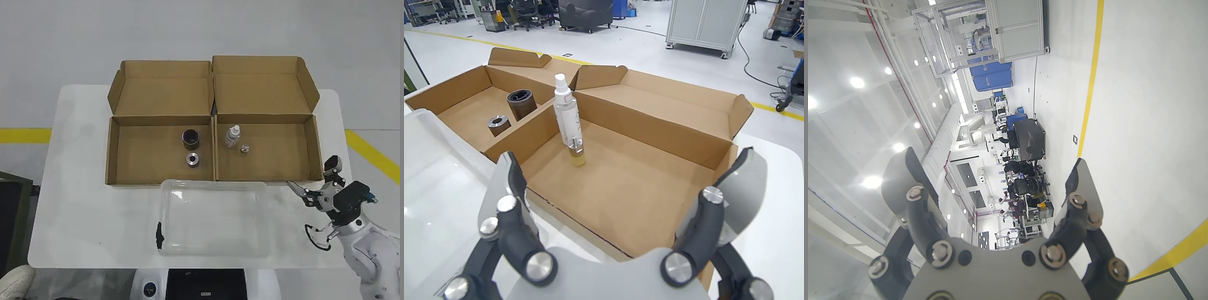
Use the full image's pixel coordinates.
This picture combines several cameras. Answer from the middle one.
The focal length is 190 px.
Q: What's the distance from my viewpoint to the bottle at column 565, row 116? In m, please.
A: Roughly 0.317 metres from the viewpoint.
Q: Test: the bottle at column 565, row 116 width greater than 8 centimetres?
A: No
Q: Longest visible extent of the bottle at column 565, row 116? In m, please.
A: Somewhere around 0.116 metres.
